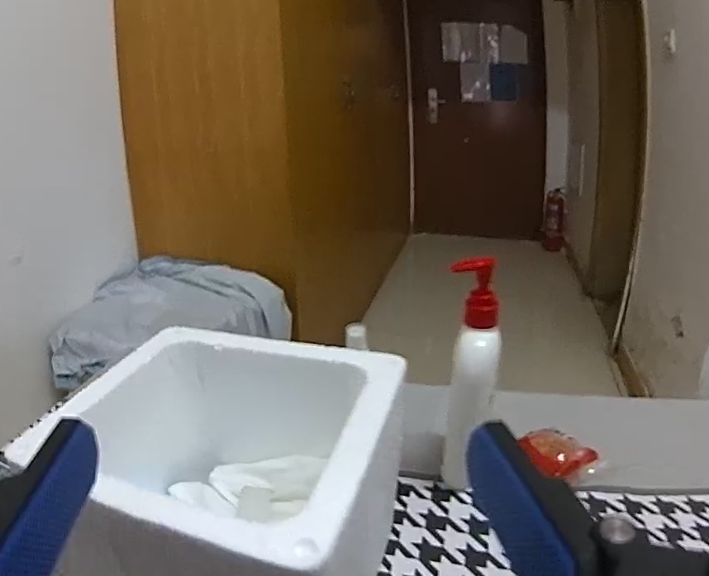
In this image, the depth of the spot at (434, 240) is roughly 384.8cm.
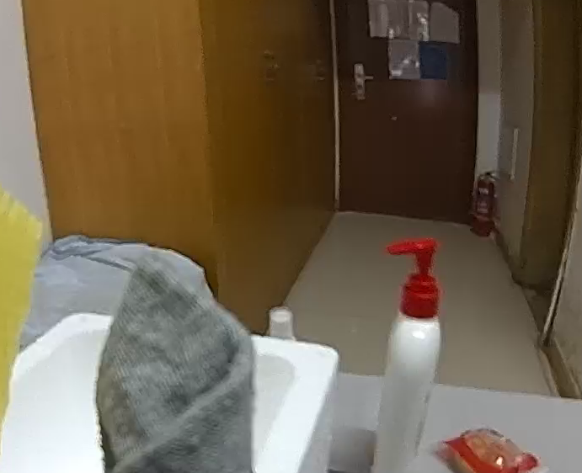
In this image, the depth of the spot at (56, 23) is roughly 137.2cm.
